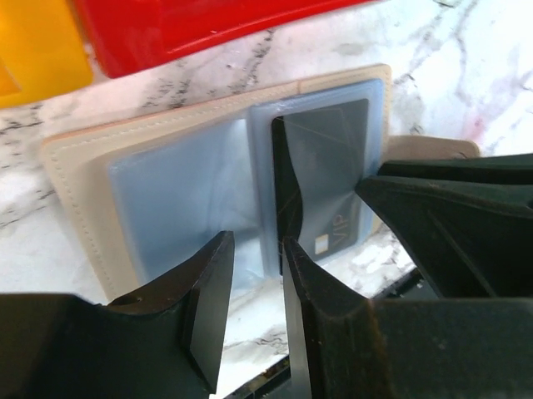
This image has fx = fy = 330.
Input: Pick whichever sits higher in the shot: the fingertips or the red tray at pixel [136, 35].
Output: In the shot, the red tray at pixel [136, 35] appears higher than the fingertips.
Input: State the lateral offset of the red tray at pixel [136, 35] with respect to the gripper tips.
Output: 22 mm to the left, more or less.
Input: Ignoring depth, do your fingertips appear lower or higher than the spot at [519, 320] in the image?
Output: In the image, the fingertips appear higher than the spot at [519, 320].
